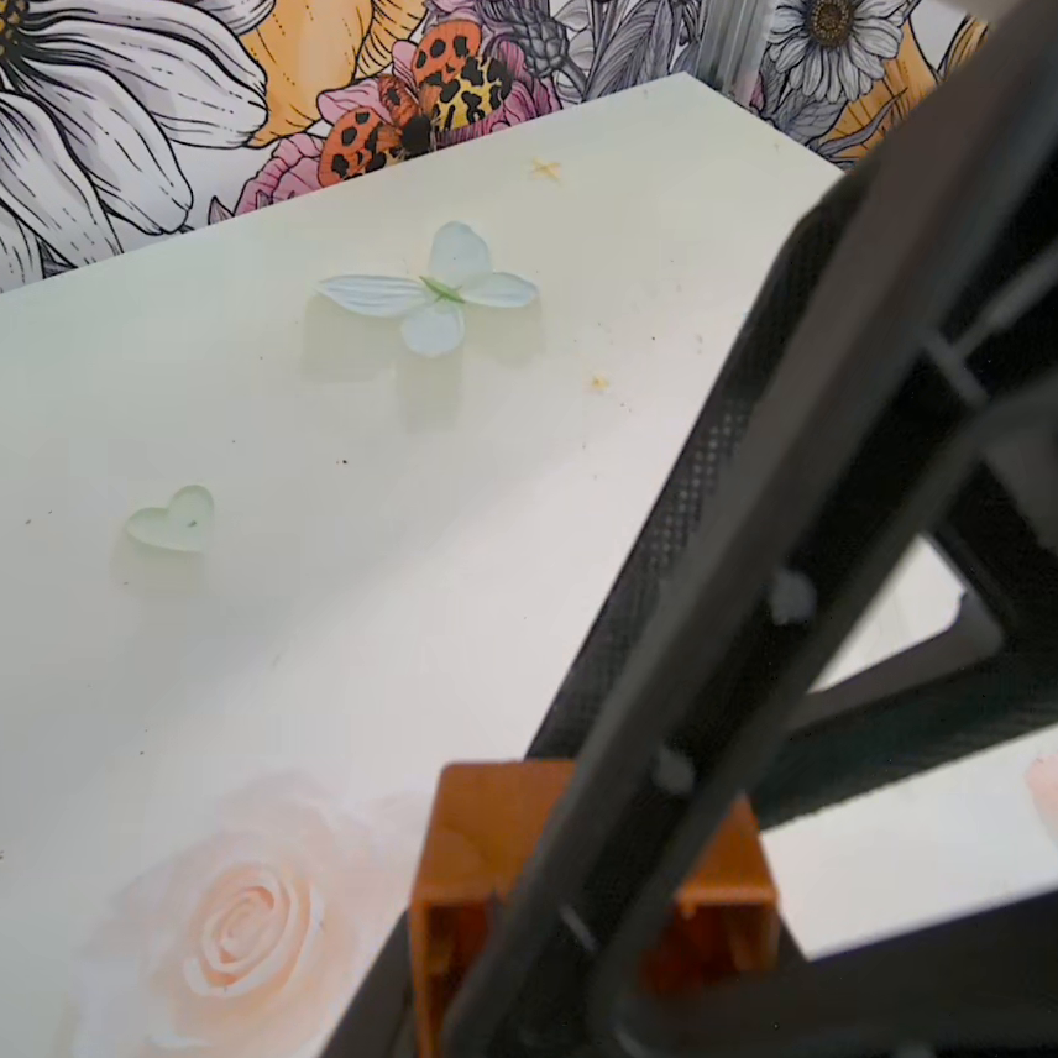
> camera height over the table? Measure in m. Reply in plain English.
The camera is 0.297 meters above the table.
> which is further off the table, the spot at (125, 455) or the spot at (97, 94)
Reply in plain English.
Of the spot at (125, 455) and the spot at (97, 94), the spot at (97, 94) is higher.
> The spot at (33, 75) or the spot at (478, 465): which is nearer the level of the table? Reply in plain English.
The one that's lower is the spot at (478, 465).
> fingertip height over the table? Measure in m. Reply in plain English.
To bring its tips level with the table, the hand must descend 0.194 meters.
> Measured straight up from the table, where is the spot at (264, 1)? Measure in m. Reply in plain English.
The spot at (264, 1) is 0.105 meters above the table.
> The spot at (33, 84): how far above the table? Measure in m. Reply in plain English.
Measured up from the table, the spot at (33, 84) is at 0.088 meters.
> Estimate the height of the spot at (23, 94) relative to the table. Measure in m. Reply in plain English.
The spot at (23, 94) is 0.085 meters above the table.
